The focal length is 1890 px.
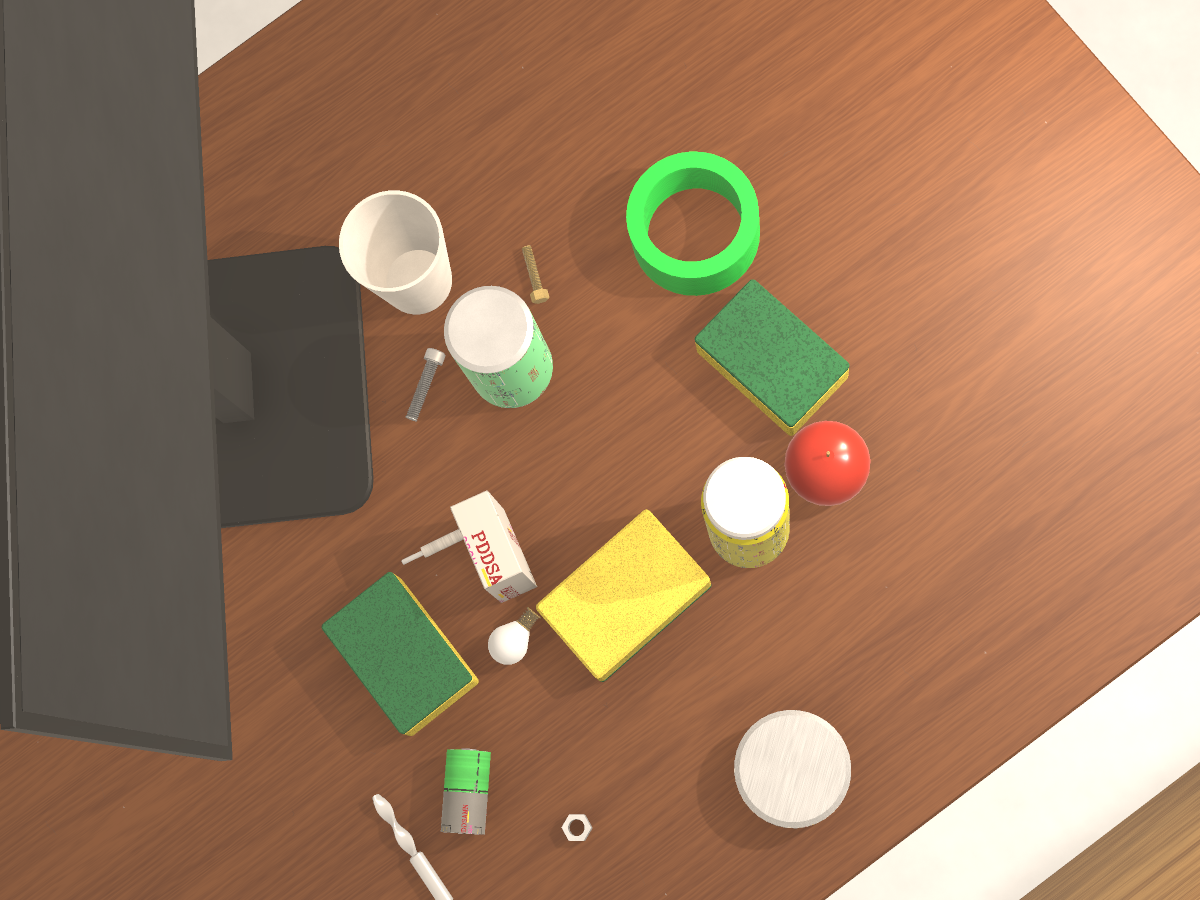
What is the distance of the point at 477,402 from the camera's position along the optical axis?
1.494 meters

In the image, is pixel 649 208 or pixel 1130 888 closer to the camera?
pixel 649 208

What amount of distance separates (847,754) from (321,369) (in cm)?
50.8

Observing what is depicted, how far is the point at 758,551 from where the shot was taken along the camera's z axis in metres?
1.364

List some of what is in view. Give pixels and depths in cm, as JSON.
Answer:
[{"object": "cup", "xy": [397, 251], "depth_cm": 151.3}, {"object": "sponge", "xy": [399, 654], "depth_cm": 142.3}]

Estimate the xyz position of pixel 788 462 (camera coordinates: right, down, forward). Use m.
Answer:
(0.141, 0.009, 1.416)

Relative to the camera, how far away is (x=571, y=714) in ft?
4.713

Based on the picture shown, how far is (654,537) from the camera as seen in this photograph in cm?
142.2

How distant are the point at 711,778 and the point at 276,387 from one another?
45.9 cm

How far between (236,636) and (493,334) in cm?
32.4

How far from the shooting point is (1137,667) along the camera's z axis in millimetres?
2224

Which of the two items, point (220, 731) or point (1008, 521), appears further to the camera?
point (1008, 521)

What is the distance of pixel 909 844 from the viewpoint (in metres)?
2.209

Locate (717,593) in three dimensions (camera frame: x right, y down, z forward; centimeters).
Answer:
(9.0, 10.9, 144.4)

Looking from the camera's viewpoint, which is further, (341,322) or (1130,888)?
(1130,888)

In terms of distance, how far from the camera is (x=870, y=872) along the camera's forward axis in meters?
2.207

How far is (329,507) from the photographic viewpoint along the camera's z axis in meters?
1.478

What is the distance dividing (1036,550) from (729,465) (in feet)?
0.884
